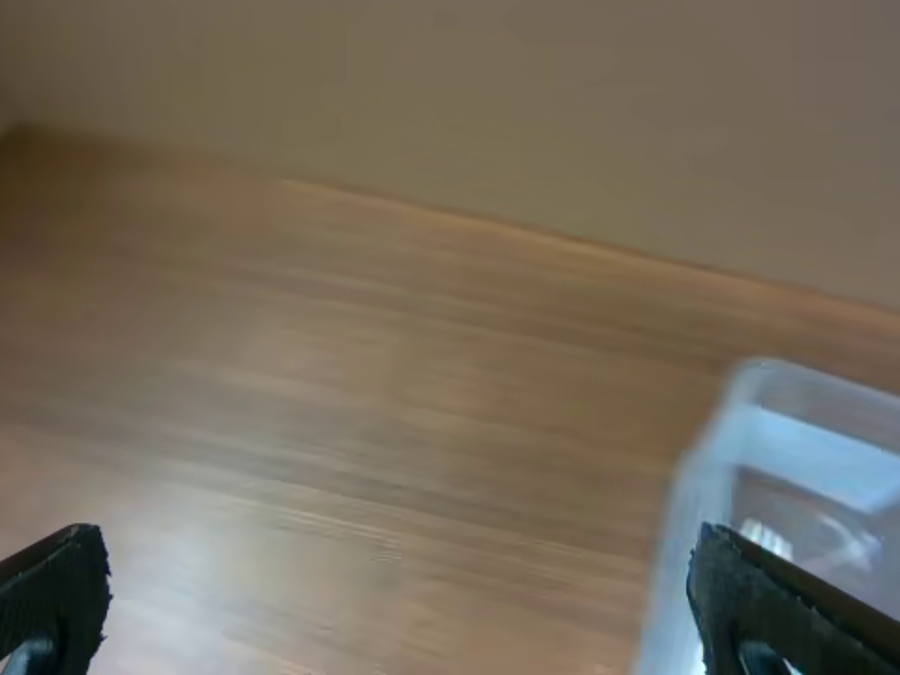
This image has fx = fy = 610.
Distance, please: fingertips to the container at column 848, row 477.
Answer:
approx 13.6 in
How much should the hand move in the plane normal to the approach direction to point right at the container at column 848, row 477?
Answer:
right: 9.7 in; down: 5.6 in
